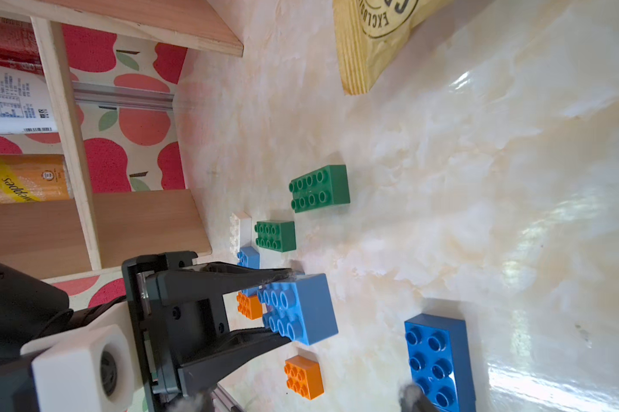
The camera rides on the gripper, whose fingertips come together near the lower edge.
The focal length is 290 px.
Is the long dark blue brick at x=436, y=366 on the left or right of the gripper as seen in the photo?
right
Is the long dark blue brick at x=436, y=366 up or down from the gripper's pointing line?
down
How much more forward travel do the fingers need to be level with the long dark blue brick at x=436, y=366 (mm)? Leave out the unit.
61
